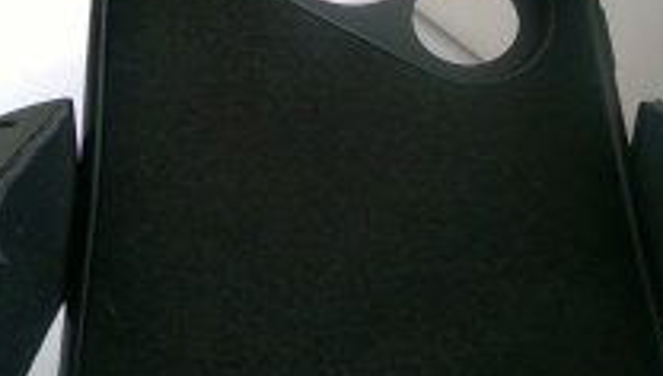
I'd like the distance from the camera to the black phone case at (323, 227). -> 3.4 inches.
Roughly how far is the black phone case at (323, 227) from pixel (323, 20) in the actual scene? -> 1.2 inches.
Please tell me the depth of pixel (444, 129) as seen from the camera. -> 3.6 inches.
Checking: how far is pixel (256, 269) from pixel (635, 342)? -> 1.8 inches.
Could you estimate how far pixel (294, 202) is from the camera? -> 3.4 inches.
how far away is pixel (256, 243) from the camera in this shot -> 3.3 inches.
How much distance lies between pixel (256, 243) and pixel (294, 202), point to point? -> 0.3 inches.
